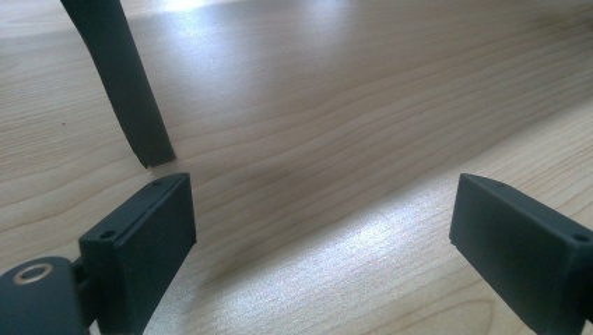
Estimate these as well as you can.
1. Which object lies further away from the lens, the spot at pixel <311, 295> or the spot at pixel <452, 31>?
the spot at pixel <452, 31>
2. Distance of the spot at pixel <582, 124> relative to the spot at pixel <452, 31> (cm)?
~11.7cm
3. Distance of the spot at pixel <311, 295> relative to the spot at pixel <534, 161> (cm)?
~13.9cm
